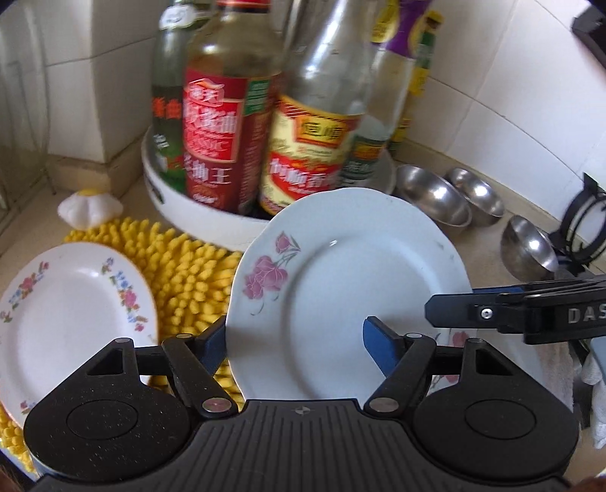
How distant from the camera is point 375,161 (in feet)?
0.821

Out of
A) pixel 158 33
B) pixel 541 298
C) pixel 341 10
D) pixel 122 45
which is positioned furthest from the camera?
pixel 122 45

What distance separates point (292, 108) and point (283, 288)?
0.112 meters

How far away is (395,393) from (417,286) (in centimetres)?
11.6

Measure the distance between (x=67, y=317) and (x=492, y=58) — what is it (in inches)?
24.95

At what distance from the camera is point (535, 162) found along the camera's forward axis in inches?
15.75

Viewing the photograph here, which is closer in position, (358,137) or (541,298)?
(541,298)

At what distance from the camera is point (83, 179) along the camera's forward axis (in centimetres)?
25.4

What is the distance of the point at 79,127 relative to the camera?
0.218 m

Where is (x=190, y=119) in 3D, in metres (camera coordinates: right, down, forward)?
(-0.073, -0.089, 0.166)

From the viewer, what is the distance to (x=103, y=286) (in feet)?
0.637

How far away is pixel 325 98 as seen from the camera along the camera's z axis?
0.157 m

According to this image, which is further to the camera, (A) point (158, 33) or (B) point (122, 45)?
(B) point (122, 45)

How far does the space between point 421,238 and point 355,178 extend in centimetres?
10.7

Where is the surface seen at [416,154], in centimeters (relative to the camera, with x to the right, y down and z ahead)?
(20.6, -17.4, 45.3)

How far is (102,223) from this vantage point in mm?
223

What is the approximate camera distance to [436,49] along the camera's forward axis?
0.320 metres

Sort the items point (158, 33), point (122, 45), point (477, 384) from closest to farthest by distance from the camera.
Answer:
point (477, 384), point (158, 33), point (122, 45)

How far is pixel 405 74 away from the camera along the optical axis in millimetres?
190

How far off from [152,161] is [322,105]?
0.185 metres

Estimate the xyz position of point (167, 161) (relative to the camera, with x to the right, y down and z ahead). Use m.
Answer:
(-0.124, -0.086, 0.239)

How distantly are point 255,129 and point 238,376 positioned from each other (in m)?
0.151

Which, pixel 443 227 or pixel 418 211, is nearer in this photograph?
pixel 418 211
